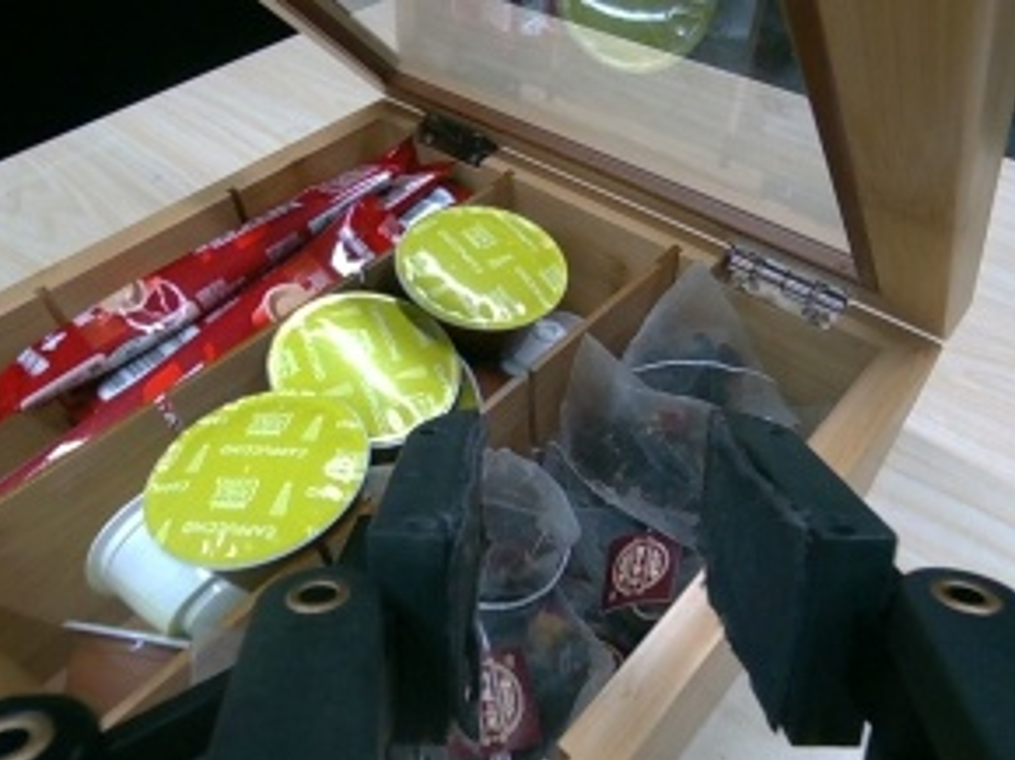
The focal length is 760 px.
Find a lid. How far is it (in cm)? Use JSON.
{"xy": [257, 474], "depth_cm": 17.4}
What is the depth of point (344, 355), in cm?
21.3
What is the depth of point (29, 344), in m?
0.23
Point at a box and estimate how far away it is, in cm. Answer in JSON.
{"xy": [649, 155], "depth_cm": 22.6}
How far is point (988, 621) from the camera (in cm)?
6.3
